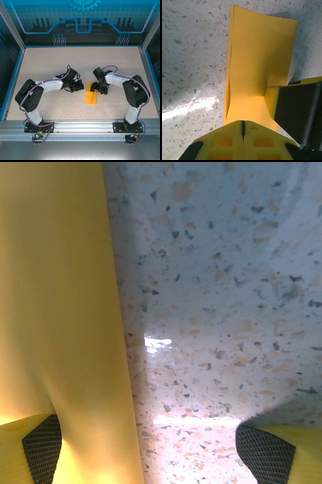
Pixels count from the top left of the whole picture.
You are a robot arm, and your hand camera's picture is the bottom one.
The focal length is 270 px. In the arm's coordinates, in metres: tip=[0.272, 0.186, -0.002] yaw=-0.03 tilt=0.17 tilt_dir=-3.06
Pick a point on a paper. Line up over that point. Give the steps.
Paper: pixel (22, 298)
Going straight down, the gripper lands at: (156, 427)
Gap right in the image ≈ -0.037 m
Gap up in the image ≈ 0.047 m
Image right, in the arm's axes = (cos(yaw), sin(yaw)) = (cos(-0.03), sin(-0.03)) = (1.000, -0.030)
Image up, in the arm's axes = (-sin(yaw), cos(yaw)) = (0.030, 1.000)
Move = gap right × image right + gap up × image up = -0.037 × (1.000, -0.030) + 0.047 × (0.030, 1.000) = (-0.036, 0.048) m
Goal = tip + move = (0.272, 0.186) + (-0.036, 0.048) = (0.236, 0.234) m
Length of the move = √((-0.036)² + 0.048²) = 0.060 m
Lined up before the move (within 0.02 m)? 0.060 ≥ 0.02, so no
